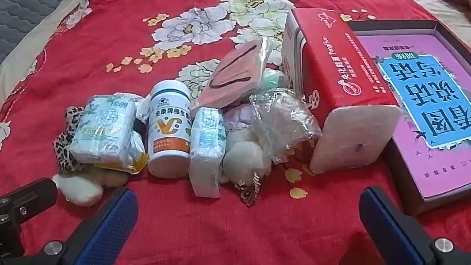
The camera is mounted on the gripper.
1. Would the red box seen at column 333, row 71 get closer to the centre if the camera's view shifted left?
No.
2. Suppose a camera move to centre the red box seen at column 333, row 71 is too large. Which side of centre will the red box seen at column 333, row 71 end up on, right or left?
Left.
